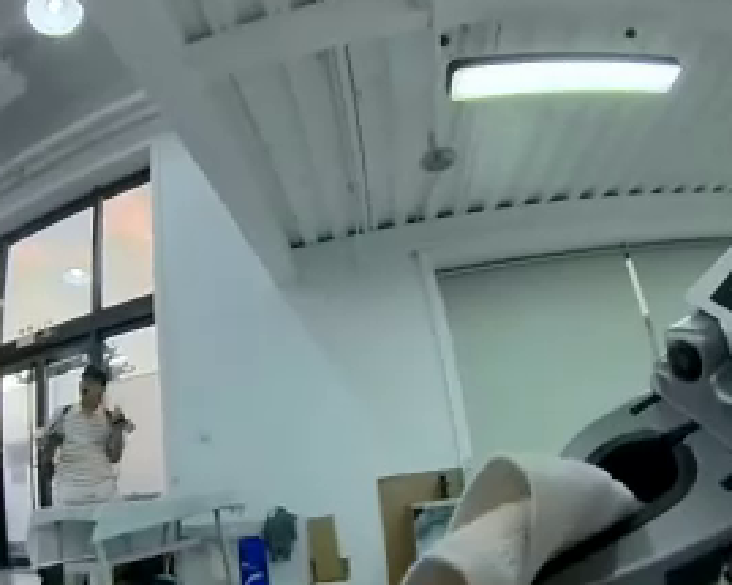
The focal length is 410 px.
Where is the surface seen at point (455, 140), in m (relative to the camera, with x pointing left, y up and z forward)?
(-0.722, 1.206, 3.414)

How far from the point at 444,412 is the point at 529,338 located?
116.6 centimetres

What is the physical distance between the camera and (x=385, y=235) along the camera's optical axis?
14.028 ft

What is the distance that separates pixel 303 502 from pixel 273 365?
129.4 centimetres

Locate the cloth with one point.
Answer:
[488,550]

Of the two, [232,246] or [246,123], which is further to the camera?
[232,246]

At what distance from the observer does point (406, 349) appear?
384.0 centimetres

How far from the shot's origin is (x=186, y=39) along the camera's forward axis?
6.346 feet

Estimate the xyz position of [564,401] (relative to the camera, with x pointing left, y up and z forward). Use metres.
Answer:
(-1.937, -0.940, 3.858)

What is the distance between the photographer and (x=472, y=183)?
3.998 metres

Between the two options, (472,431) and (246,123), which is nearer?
(246,123)

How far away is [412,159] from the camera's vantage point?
11.507ft

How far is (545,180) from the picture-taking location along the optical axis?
4.183 metres

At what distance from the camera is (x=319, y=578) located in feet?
9.555

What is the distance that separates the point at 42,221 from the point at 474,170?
5566 millimetres

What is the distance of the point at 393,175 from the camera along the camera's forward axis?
362.5 cm

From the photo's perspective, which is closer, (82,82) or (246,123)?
(246,123)

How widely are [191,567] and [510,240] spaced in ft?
14.097
